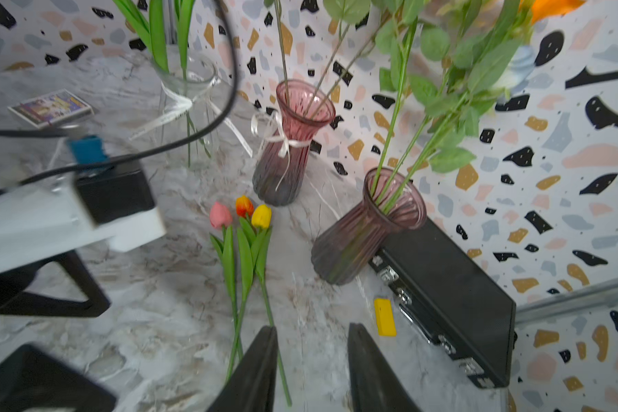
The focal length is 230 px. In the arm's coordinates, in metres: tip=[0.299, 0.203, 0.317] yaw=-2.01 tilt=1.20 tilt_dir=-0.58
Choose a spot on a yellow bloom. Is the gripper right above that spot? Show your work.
Yellow bloom: pixel (260, 220)
Spot straight below the gripper: (239, 392)
Gap right in the picture ≈ -0.017 m, after correcting for the viewing angle (in raw pixels, the point is right of the landing spot)
Gap up in the picture ≈ 0.226 m
Picture right, in the arm's axes = (cos(yaw), sin(yaw)) = (cos(-2.01), sin(-2.01)) = (-0.425, -0.905)
Picture up, in the arm's axes = (-sin(yaw), cos(yaw)) = (0.905, -0.425)
Move = gap right × picture right + gap up × picture up = -0.017 × (-0.425, -0.905) + 0.226 × (0.905, -0.425) = (0.212, -0.081) m
Target = tip + move = (0.299, 0.203) + (0.212, -0.081) = (0.511, 0.122) m
Distance to move = √(0.212² + (-0.081)²) = 0.227 m
Lined up (within 0.02 m)? 0.227 ≥ 0.02, so no
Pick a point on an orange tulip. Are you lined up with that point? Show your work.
Orange tulip: pixel (244, 206)
Spot straight below the gripper: (239, 392)
Gap right in the picture ≈ -0.050 m, after correcting for the viewing angle (in raw pixels, the point is right of the landing spot)
Gap up in the picture ≈ 0.254 m
Picture right, in the arm's axes = (cos(yaw), sin(yaw)) = (cos(-2.01), sin(-2.01)) = (-0.425, -0.905)
Picture up, in the arm's axes = (-sin(yaw), cos(yaw)) = (0.905, -0.425)
Move = gap right × picture right + gap up × picture up = -0.050 × (-0.425, -0.905) + 0.254 × (0.905, -0.425) = (0.251, -0.063) m
Target = tip + move = (0.299, 0.203) + (0.251, -0.063) = (0.550, 0.140) m
Distance to move = √(0.251² + (-0.063)²) = 0.259 m
Lined up (within 0.02 m)? 0.259 ≥ 0.02, so no
